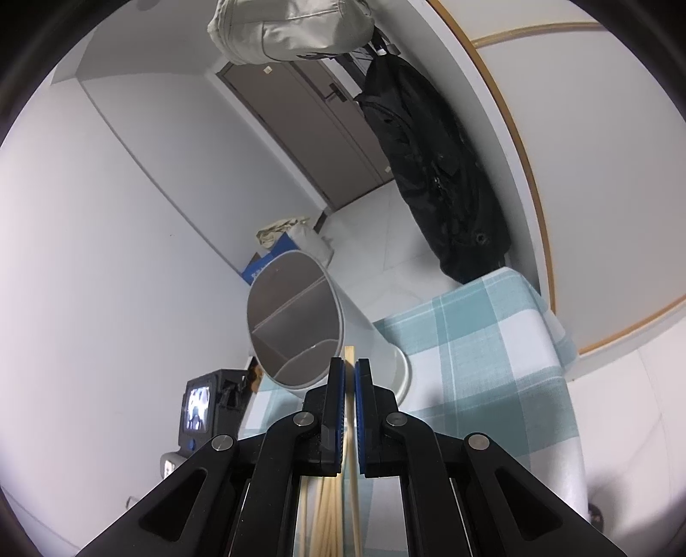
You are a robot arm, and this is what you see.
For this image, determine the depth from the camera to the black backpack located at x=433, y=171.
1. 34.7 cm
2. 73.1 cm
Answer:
1
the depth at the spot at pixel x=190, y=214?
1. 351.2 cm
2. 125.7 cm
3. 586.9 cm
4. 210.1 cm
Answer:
2
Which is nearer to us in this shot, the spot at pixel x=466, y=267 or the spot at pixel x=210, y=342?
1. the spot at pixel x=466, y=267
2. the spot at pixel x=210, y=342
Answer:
1
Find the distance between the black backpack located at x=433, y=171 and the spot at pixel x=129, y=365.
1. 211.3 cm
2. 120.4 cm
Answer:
2
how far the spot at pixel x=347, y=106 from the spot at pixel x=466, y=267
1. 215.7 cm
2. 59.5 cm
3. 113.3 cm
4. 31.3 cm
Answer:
1
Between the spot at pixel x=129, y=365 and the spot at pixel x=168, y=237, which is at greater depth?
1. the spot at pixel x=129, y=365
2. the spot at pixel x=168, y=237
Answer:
2
